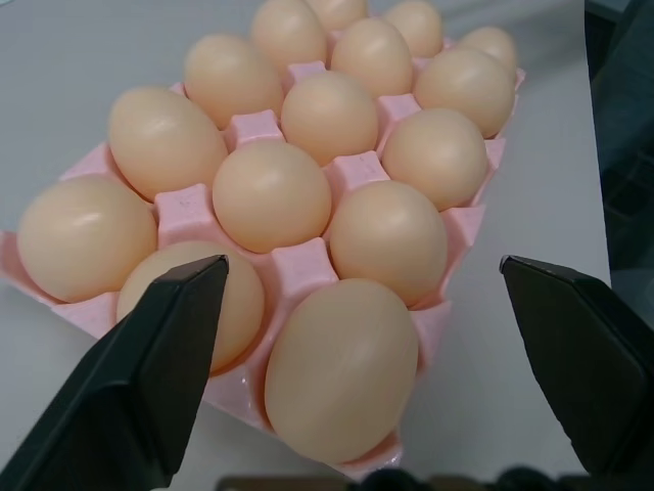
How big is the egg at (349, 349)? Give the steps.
Actual size: about 4.6 cm
Edge pixels: (308, 456), (375, 284)
Apparent size = sqrt((375 - 308)^2 + (456 - 284)^2) = 185 px
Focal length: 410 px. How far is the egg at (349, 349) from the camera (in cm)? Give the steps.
Distance = focal length * actual size / apparent size = 410 * 4.6 / 185 = 10.2 cm
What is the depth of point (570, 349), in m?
0.07
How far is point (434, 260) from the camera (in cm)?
12.6
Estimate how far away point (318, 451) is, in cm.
9.4
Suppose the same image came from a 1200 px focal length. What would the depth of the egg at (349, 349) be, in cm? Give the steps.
Distance = focal length * actual size / apparent size = 1200 * 4.6 / 185 = 29.8 cm
